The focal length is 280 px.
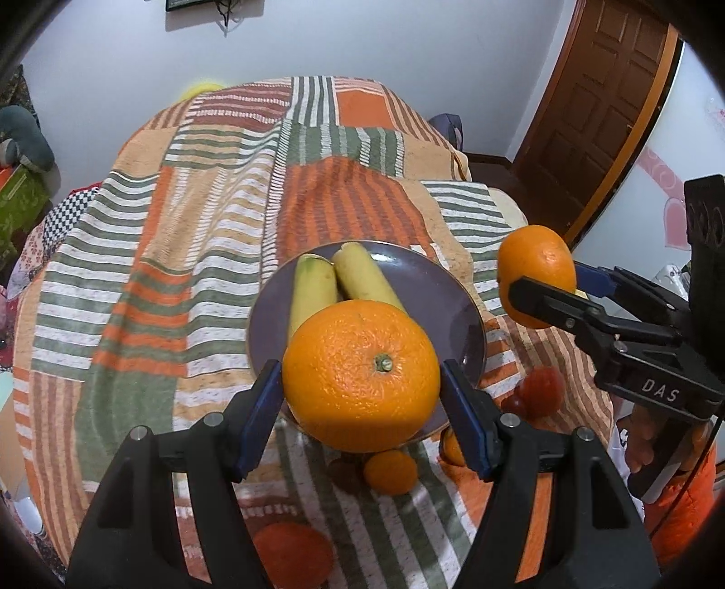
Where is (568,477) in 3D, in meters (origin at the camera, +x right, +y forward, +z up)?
(0.058, 0.049, -0.052)

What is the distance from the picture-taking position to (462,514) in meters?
0.133

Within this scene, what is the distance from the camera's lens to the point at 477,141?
5.466ft

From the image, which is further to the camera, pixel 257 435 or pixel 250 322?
pixel 250 322

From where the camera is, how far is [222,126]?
358 mm

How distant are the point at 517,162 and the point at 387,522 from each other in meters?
2.352

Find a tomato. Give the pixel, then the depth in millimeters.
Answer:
(542, 385), 186 millimeters

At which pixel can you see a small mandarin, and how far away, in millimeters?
(391, 471), 143 millimeters

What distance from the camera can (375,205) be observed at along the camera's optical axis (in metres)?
0.328

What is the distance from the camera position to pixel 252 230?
0.903 ft

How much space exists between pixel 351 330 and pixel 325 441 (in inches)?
1.79

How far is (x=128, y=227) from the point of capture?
0.247 m

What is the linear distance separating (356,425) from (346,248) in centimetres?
17.1

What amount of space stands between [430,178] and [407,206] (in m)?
0.174

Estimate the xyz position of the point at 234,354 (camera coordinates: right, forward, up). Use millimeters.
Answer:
(-98, 191, -48)

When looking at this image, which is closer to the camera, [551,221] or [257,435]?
[257,435]

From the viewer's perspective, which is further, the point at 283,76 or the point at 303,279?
the point at 283,76

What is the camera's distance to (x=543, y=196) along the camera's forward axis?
65.36 inches

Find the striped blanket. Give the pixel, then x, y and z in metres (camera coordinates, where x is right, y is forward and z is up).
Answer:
(159, 272), at (-0.204, 0.224, 0.019)

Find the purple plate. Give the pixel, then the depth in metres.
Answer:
(458, 313), 0.237 metres

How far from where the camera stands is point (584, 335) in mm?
91

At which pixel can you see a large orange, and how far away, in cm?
[361, 377], 9.2 cm
